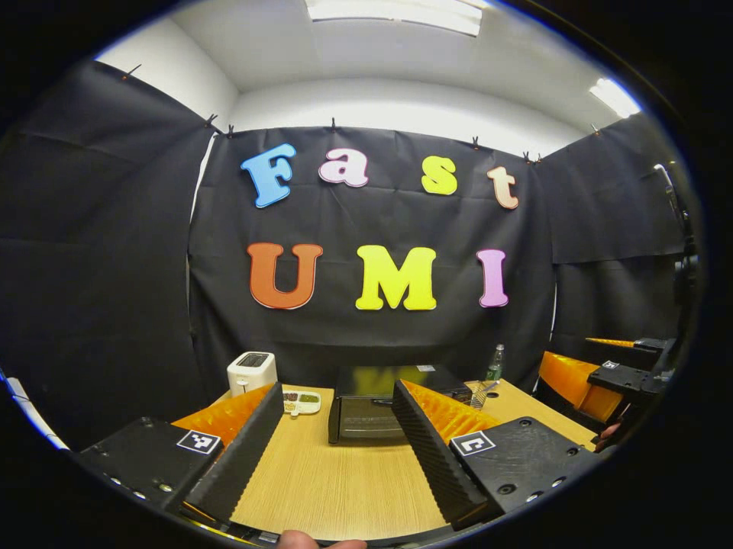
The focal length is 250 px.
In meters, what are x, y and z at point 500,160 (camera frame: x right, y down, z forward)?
(0.730, -0.691, 1.029)

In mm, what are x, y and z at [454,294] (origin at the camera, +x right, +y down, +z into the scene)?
(368, 93, 965)

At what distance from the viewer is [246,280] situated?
0.890 meters

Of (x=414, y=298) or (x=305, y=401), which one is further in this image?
(x=414, y=298)

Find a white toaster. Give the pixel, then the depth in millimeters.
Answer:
(251,371), 570 millimeters

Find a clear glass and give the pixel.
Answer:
(479, 395)

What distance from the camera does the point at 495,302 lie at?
0.937 meters

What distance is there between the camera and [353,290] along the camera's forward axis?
0.938m

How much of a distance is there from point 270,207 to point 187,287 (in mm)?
525

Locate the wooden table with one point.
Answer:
(332, 488)

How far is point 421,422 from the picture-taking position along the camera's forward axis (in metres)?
0.091

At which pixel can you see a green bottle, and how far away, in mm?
(495, 363), 715 mm

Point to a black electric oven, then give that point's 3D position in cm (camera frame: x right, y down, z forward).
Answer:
[363,415], at (-0.1, 33.3, 43.1)

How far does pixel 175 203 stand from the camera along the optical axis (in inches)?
28.09

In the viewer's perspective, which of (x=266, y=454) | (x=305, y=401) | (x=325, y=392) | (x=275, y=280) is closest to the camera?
(x=266, y=454)

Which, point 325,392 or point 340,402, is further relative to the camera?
point 325,392

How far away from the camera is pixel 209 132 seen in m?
0.810

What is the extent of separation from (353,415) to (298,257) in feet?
2.268

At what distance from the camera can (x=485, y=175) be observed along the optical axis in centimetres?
100.8

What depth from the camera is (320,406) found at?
637 millimetres

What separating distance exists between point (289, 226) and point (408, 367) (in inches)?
29.16

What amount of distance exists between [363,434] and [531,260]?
3.455 ft
